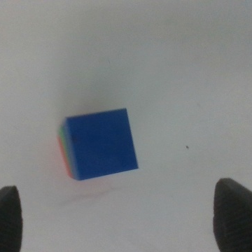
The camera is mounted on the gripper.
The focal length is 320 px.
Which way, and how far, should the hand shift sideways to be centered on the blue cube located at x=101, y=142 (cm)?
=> Left: 1.1 centimeters.
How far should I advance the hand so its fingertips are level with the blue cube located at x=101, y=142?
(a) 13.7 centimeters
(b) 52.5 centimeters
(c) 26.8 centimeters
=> (a) 13.7 centimeters
